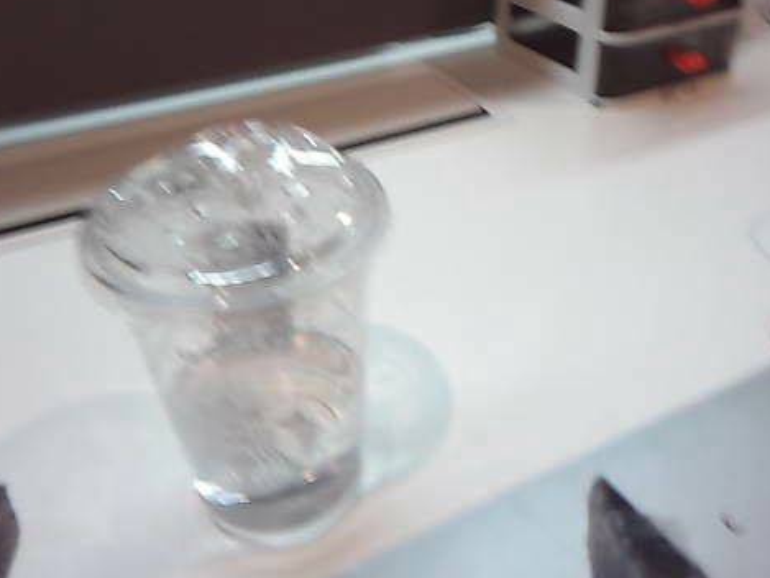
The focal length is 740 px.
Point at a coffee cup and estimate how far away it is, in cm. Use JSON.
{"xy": [243, 342], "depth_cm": 20.9}
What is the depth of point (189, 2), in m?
0.562
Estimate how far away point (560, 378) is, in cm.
33.2
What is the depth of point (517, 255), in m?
0.413
